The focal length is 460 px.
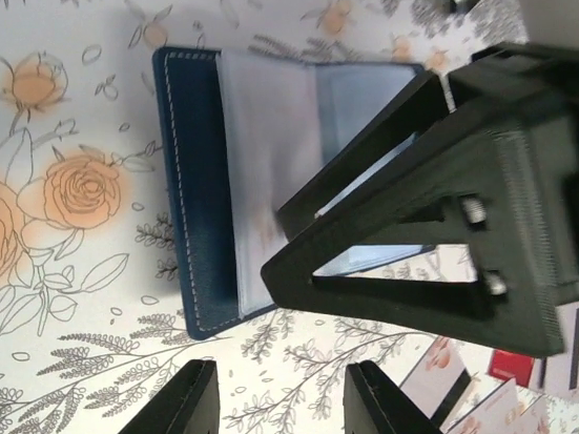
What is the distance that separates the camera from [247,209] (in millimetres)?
170

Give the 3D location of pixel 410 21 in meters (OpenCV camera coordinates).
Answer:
(0.065, -0.105, 0.247)

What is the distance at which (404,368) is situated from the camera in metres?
0.261

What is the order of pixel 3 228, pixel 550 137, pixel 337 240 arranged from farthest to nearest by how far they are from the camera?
1. pixel 3 228
2. pixel 337 240
3. pixel 550 137

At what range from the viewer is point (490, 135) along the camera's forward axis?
0.097 metres

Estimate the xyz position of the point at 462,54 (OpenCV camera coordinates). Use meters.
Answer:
(0.103, -0.097, 0.274)

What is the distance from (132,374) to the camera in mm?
175

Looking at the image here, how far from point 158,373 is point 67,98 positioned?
0.110 metres

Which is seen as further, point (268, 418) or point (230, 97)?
point (268, 418)

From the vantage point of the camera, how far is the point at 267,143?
0.573 ft

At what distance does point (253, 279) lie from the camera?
172 mm

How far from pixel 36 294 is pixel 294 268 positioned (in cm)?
9.3

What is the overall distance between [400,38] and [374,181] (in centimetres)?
15.5

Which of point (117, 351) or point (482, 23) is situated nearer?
point (117, 351)

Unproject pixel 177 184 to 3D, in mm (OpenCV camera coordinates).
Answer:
(-38, -11, 152)

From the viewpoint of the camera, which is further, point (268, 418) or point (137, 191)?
point (268, 418)

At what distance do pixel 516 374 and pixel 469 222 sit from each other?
0.866ft

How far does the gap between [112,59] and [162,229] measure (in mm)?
66

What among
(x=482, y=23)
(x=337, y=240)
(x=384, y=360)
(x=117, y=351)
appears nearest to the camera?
(x=337, y=240)

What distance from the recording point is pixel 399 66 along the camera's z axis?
24.0cm

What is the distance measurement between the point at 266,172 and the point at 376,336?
12.2 centimetres

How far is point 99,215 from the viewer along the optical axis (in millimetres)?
165

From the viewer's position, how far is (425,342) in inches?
10.61
